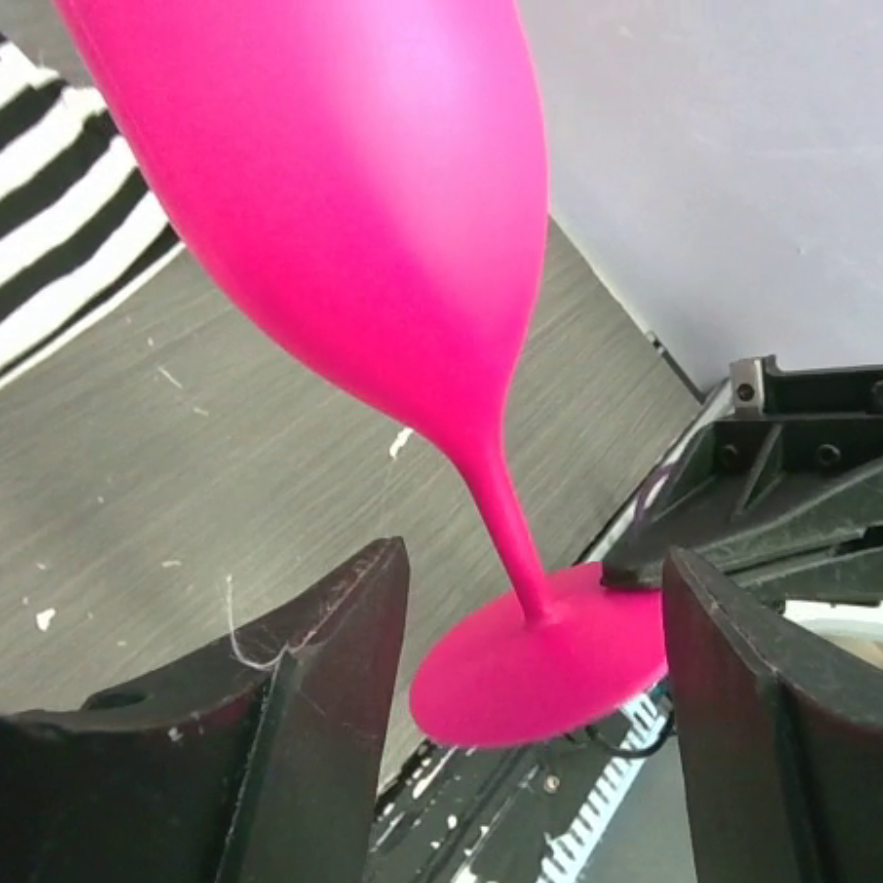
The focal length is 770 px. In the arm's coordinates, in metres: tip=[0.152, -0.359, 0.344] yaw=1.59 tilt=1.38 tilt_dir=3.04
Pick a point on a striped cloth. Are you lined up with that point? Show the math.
Striped cloth: at (47, 229)
Where the gripper would land if lowered straight down: (196, 737)
Offset right in the image ≈ -0.138 m
Offset up in the image ≈ 0.268 m
Image right, in the arm's axes = (cos(yaw), sin(yaw)) = (cos(1.59), sin(1.59)) = (-0.019, 1.000)
Image up, in the arm's axes = (-sin(yaw), cos(yaw)) = (-1.000, -0.019)
Move = offset right × image right + offset up × image up = -0.138 × (-0.019, 1.000) + 0.268 × (-1.000, -0.019) = (-0.265, -0.143) m
New position = tip + move = (0.152, -0.359) + (-0.265, -0.143) = (-0.113, -0.502) m
Distance to move = √((-0.265)² + (-0.143)²) = 0.301 m
Lined up (within 0.02 m)? 0.301 ≥ 0.02, so no
